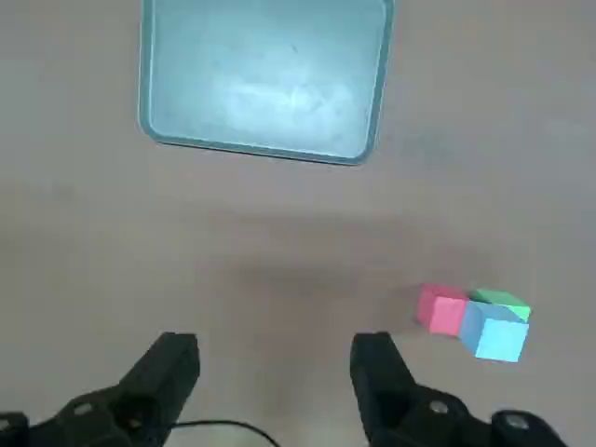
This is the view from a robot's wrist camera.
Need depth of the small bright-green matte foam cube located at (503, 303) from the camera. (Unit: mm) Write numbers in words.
five hundred fifty-three millimetres
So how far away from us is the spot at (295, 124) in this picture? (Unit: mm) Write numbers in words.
five hundred forty-two millimetres
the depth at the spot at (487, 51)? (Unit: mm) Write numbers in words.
five hundred twenty-seven millimetres
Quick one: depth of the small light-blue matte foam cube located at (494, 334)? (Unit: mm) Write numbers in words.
four hundred ninety-one millimetres
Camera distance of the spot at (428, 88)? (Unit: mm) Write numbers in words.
five hundred thirty-six millimetres
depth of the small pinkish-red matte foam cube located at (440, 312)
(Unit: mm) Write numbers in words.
five hundred forty-six millimetres
